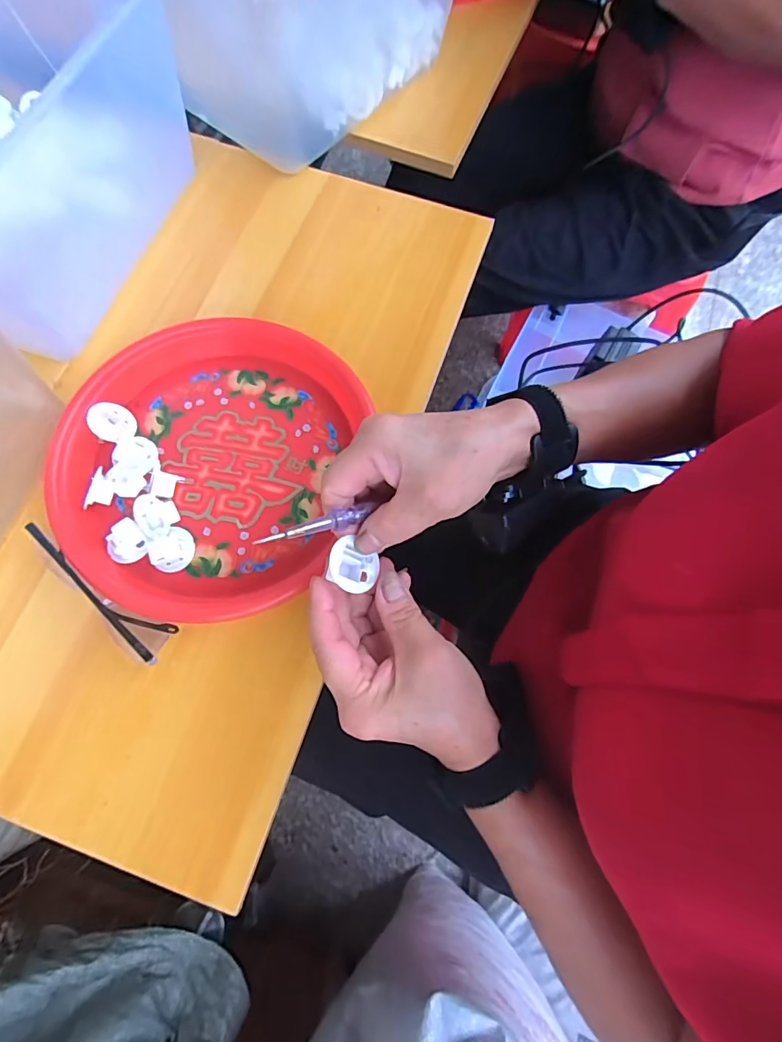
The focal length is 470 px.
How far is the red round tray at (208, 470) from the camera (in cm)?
36.4
